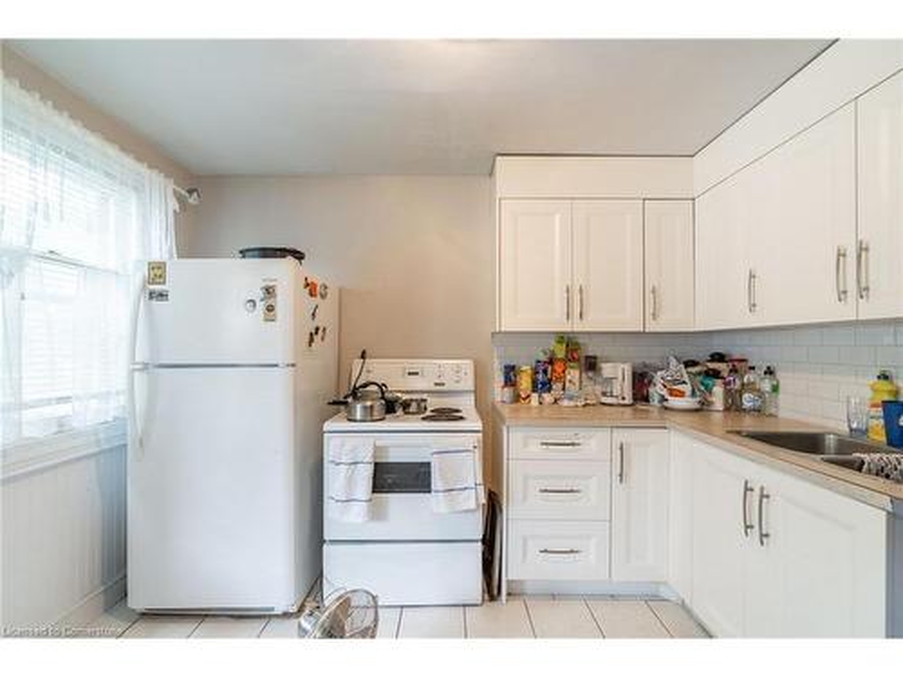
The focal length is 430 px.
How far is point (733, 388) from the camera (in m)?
2.34
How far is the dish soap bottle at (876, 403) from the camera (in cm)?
158.8
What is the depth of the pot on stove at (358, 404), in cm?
208.2
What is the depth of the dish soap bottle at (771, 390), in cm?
219.7
